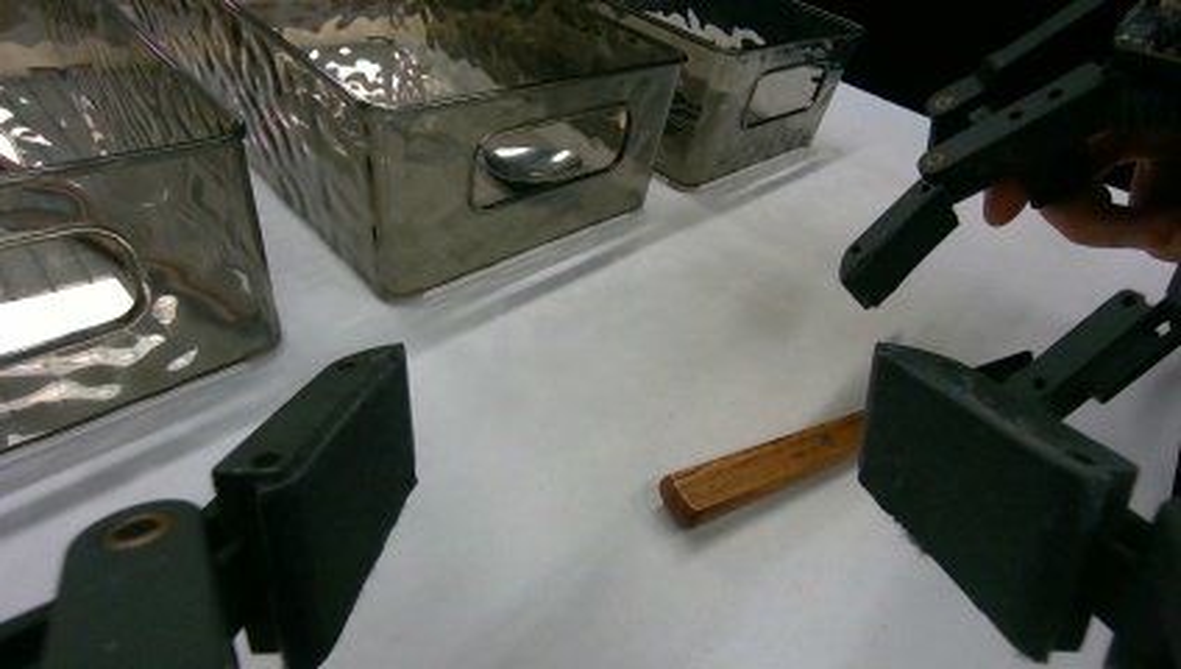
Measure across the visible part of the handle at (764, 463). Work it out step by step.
Actual span ≈ 1.5 cm
Edges: (758, 445), (775, 493)
Span in the image = √((775 - 758)² + (493 - 445)²) = 51 px
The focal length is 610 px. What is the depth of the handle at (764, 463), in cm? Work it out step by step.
Depth = focal length · actual span / span in the image = 610 · 1.5 / 51 = 17.9 cm
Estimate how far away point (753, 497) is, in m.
0.182
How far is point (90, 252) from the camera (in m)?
0.159
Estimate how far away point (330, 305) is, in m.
0.224
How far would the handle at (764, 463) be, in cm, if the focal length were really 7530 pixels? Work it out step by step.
Depth = focal length · actual span / span in the image = 7530 · 1.5 / 51 = 221.5 cm
